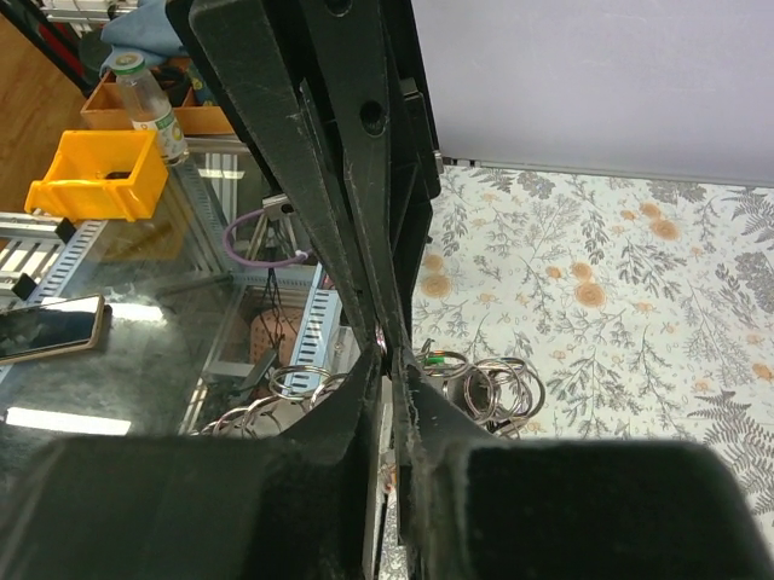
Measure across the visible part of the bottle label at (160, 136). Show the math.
True size ≈ 6.2 cm
Endpoints: (154, 121), (170, 158)
Size in the image = sqrt((170 - 154)^2 + (158 - 121)^2) = 40 px
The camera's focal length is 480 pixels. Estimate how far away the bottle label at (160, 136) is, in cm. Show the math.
Distance = focal length * true size / size in the image = 480 * 6.2 / 40 = 74.4 cm
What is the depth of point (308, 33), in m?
0.134
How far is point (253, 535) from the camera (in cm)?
3.0
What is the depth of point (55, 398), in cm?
54.1
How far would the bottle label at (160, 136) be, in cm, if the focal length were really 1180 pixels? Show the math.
Distance = focal length * true size / size in the image = 1180 * 6.2 / 40 = 182.9 cm
